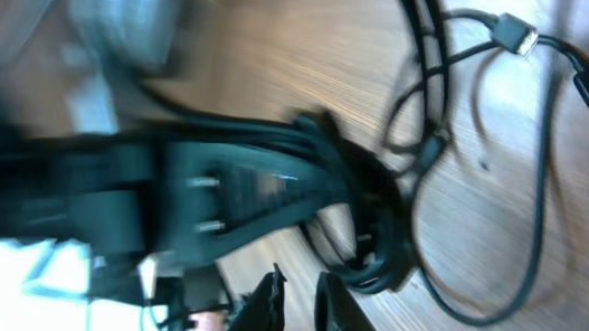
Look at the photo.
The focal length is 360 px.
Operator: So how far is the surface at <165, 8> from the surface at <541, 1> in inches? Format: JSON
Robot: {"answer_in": 9.0}
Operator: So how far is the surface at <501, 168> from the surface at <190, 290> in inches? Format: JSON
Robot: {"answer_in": 99.8}
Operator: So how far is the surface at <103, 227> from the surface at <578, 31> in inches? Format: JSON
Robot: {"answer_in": 10.8}
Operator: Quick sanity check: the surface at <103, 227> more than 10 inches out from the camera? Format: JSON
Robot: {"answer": false}
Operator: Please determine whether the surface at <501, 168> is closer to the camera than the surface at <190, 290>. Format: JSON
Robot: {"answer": true}
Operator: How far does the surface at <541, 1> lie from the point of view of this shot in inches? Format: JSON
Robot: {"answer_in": 8.9}
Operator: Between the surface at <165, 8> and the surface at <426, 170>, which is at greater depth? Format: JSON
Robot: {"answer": "surface at <426, 170>"}
